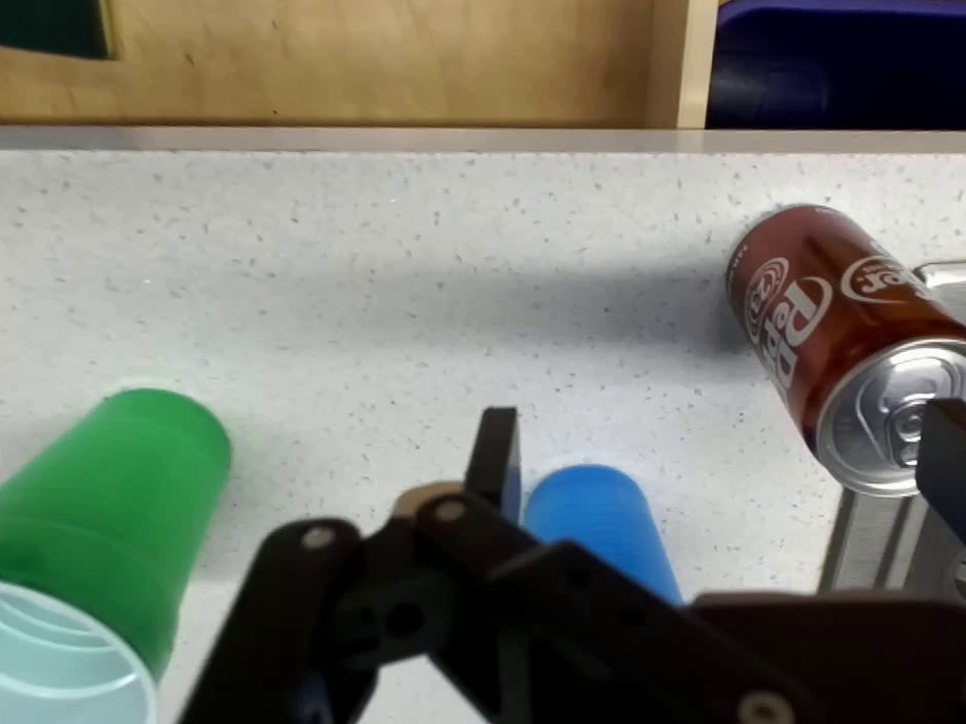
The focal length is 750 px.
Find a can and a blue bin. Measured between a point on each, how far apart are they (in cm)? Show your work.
Can: pixel (865, 353), depth ≈ 20.6 cm
Blue bin: pixel (833, 62), depth ≈ 67.1 cm
Difference in the image plane ≈ 30.3 cm
Depth difference = 67.1 - 20.6 = 46.5 cm
Distance = √(difference in the image plane² + depth difference²) = √(30.3² + 46.5²) = 55.5 cm
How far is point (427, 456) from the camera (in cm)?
33.5
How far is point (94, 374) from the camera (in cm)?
30.2
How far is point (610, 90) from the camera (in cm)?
40.9
